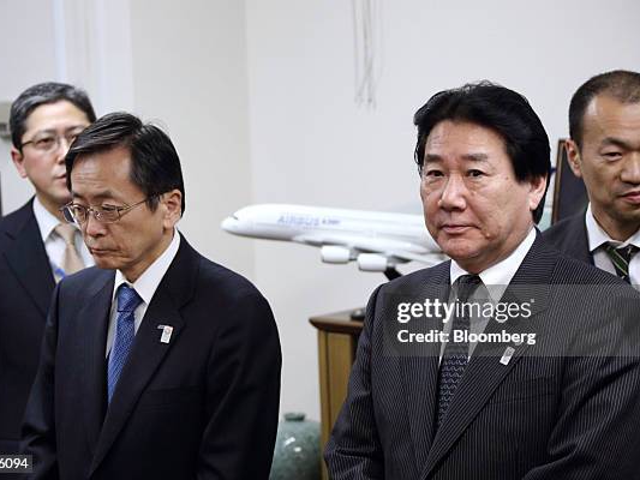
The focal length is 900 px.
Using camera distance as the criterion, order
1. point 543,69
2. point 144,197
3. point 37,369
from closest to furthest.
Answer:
1. point 144,197
2. point 37,369
3. point 543,69

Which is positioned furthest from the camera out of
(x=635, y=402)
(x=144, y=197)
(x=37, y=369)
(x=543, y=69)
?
(x=543, y=69)

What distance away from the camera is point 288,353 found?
3976 millimetres

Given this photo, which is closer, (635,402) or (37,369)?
(635,402)

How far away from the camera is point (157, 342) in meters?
1.81

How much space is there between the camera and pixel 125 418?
69.3 inches

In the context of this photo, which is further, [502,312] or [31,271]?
[31,271]

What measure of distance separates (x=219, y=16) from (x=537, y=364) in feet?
9.04

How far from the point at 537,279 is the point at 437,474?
0.39 meters

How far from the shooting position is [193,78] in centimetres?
383

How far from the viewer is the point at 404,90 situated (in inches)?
136

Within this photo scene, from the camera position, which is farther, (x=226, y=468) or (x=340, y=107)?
(x=340, y=107)

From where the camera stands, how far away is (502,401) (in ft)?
5.00

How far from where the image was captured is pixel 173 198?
191cm

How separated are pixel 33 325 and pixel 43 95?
0.63 m

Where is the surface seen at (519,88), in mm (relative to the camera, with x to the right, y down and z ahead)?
(698, -532, 3153)

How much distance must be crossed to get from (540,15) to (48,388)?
2084mm

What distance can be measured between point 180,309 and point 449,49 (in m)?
1.86

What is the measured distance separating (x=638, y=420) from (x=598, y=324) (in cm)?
17

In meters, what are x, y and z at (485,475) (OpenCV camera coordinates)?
(0.28, 0.40, 1.52)

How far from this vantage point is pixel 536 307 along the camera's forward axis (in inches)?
62.5

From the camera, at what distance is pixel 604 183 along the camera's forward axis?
2.09 metres

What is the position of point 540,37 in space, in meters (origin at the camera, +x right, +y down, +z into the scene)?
(0.76, -0.70, 3.10)
